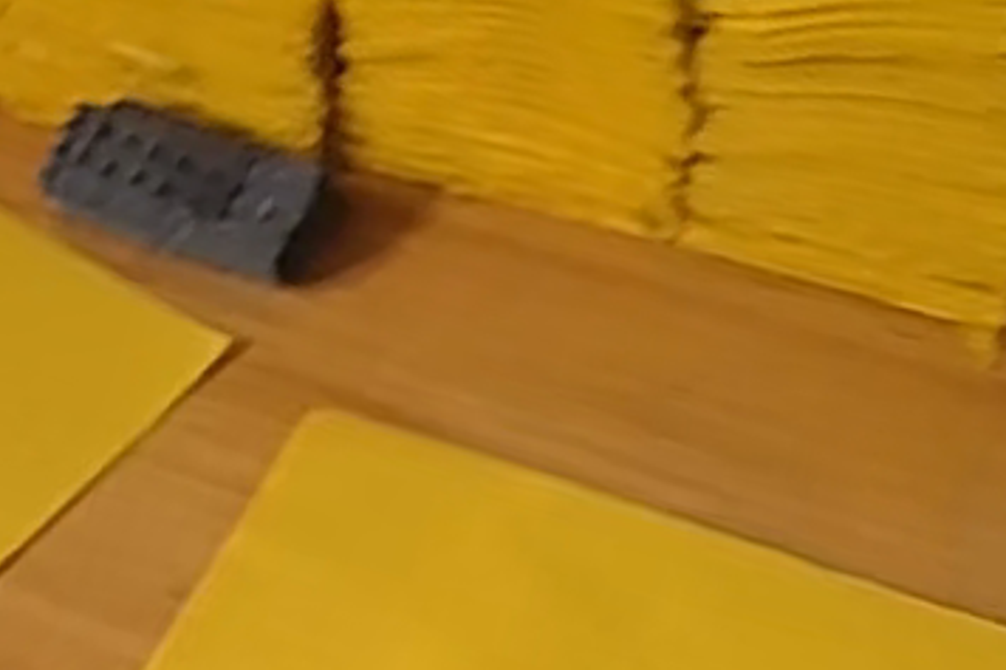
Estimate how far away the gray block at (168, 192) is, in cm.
65.2
